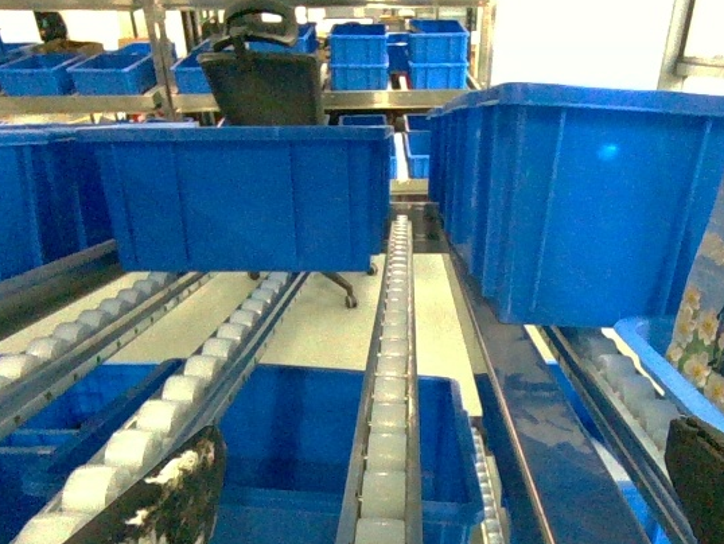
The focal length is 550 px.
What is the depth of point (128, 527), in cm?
7.2
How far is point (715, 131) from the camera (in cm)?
36.1
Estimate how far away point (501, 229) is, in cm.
40.3
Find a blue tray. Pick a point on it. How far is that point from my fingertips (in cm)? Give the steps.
Where the fingertips would meet: at (455, 443), depth ≈ 10.0 cm
Blue tray: at (294, 197), depth ≈ 62.9 cm
Forward = object depth − fingertip depth = 62.9 − 10.0 = 52.9 cm
Right of the fingertips ≈ -14.0 cm
Down from the fingertips ≈ -16.5 cm
Distance = √(forward² + right² + down²) = √(52.9² + (-14.0)² + (-16.5)²) = 57.2 cm
